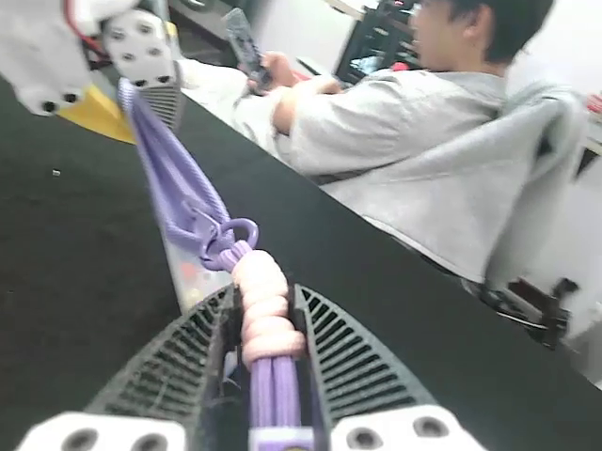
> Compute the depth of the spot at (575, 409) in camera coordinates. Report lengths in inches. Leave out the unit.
16.6
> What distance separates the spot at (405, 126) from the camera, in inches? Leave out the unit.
25.2
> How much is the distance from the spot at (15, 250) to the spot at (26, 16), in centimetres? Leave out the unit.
27.0
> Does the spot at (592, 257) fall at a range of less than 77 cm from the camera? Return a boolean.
false
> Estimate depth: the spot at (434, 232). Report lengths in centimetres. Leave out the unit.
63.5
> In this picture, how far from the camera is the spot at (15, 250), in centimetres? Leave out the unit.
37.7
